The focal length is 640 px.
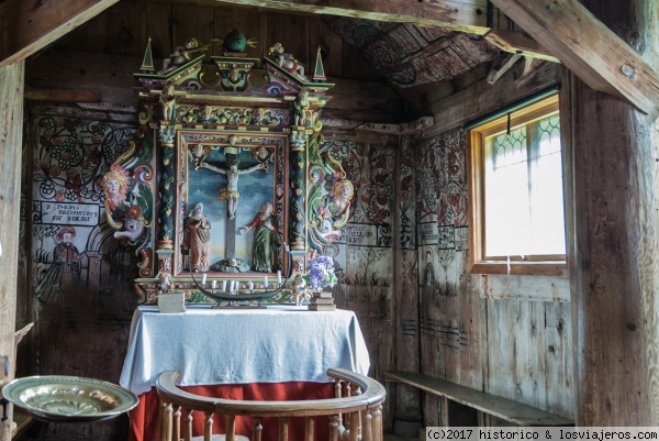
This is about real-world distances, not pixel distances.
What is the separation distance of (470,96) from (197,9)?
8.56 ft

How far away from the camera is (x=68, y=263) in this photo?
540 centimetres

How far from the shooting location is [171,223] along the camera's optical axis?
5.07 m

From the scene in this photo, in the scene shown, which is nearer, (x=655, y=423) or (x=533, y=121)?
(x=655, y=423)

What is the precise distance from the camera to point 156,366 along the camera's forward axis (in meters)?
4.25

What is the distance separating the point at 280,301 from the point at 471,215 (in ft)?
5.60

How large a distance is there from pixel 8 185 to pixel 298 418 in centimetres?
242

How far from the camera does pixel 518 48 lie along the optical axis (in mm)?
3471

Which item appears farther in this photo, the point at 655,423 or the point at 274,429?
the point at 274,429

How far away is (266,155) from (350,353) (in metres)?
1.81

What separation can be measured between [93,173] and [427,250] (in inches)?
119

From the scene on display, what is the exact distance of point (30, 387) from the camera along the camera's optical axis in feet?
8.84

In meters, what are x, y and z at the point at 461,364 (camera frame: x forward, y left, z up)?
(5.34, -1.10, -1.19)

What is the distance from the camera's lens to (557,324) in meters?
4.23

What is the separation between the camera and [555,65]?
14.1ft

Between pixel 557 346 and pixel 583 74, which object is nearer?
pixel 583 74

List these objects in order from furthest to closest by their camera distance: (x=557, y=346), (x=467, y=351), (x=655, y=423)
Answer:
(x=467, y=351) → (x=557, y=346) → (x=655, y=423)

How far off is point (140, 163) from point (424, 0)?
2.73m

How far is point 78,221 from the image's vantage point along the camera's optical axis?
545 centimetres

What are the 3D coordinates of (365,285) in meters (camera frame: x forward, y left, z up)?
(6.12, -0.34, -0.62)

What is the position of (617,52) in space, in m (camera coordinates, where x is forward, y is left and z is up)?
(2.90, -1.30, 0.76)

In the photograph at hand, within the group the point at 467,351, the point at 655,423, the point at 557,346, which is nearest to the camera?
the point at 655,423

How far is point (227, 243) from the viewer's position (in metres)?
5.26
